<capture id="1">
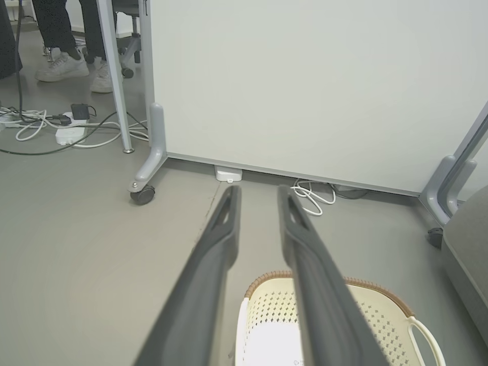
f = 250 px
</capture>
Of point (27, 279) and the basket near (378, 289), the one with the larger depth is point (27, 279).
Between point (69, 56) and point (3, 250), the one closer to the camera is point (3, 250).
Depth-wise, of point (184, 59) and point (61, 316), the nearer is point (61, 316).
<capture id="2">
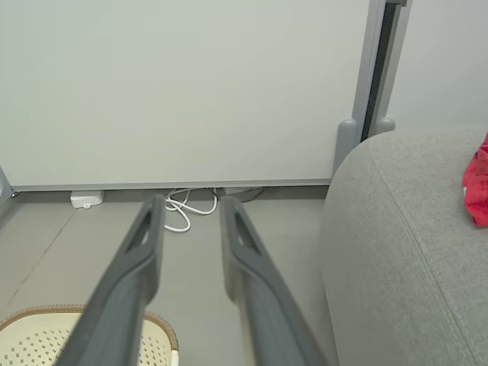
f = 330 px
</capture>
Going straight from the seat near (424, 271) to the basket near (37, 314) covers 49.8 cm.
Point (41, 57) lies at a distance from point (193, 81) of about 34.8 cm.
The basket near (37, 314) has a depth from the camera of 44.3 cm.
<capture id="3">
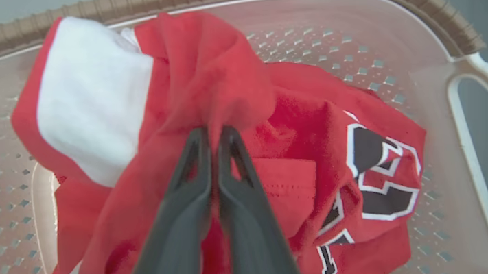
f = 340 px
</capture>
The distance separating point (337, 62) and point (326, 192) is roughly 10.1 cm.
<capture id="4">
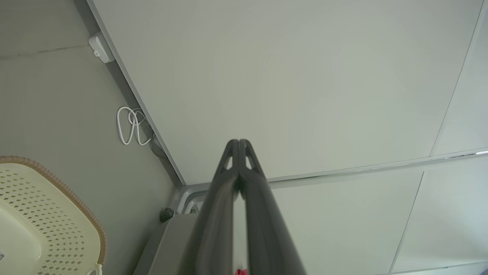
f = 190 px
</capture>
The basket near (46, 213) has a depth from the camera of 36.0 cm.
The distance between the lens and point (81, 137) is 53.9 cm.
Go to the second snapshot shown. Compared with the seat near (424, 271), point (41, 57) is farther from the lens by 38.2 cm.
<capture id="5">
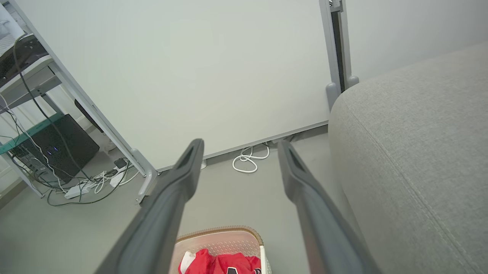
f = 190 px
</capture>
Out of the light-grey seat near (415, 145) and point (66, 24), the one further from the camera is point (66, 24).
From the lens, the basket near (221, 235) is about 48.3 cm away.
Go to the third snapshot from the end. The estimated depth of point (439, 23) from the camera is 17.3 cm.
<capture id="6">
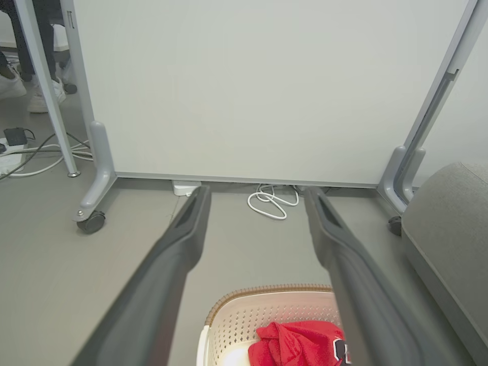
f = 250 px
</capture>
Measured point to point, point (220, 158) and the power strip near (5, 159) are 77.8 cm apart.
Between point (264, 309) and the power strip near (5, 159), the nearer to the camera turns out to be point (264, 309).
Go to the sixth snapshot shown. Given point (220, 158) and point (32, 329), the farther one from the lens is point (220, 158).
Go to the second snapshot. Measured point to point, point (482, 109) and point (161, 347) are 80.0 cm apart.
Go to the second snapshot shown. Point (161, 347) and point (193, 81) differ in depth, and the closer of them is point (161, 347).
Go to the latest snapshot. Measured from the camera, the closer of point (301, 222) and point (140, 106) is point (140, 106).
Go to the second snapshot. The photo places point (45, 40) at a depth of 65.6 cm.
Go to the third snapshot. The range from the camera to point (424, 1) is 16.9 cm.
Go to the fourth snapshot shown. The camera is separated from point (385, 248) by 117.3 cm.
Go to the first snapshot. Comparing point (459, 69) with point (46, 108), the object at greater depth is point (46, 108).
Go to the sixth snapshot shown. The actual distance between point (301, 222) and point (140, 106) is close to 58.9 cm.
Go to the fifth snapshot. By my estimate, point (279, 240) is 55.2 cm from the camera.
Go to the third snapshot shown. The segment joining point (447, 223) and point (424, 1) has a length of 13.1 cm.
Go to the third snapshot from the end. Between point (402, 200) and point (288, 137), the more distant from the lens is point (402, 200).
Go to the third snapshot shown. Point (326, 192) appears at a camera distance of 16.4 cm.
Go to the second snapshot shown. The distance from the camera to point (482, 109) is 76.0 cm.
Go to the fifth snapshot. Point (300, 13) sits 57.9 cm from the camera.
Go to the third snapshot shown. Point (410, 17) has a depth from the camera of 17.8 cm.
